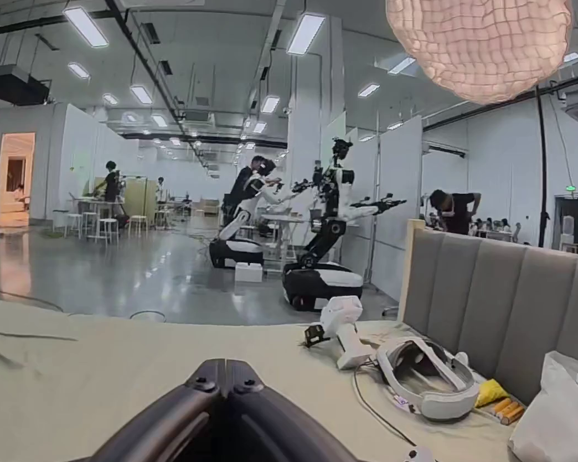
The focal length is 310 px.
Quick one: depth of the spot at column 168, row 95?
A: 6.94 metres
B: 2.84 metres
C: 4.44 metres
D: 10.86 metres
Answer: A
How far off is the spot at column 84, row 173 from the spot at column 140, row 72?
A: 1.95 metres
B: 2.77 metres
Answer: B
Which one is more in the foreground, the spot at column 299, row 259 or the spot at column 135, row 342?
A: the spot at column 135, row 342
B: the spot at column 299, row 259
Answer: A
How far is the spot at column 360, row 278 from me, looking through this camera?
A: 1.59 metres
B: 2.79 metres
C: 0.91 metres
D: 0.52 metres
Answer: B
how far away is the spot at column 140, row 72 from the camera in this shot
A: 3.56 metres
B: 6.23 metres
Answer: B
Distance of the spot at column 84, row 173 from the lens?
A: 2.86 metres
B: 6.15 metres
C: 4.19 metres
Answer: B
What's the range from the camera to the spot at column 40, row 323?
A: 0.71 metres
B: 1.19 metres
Answer: A
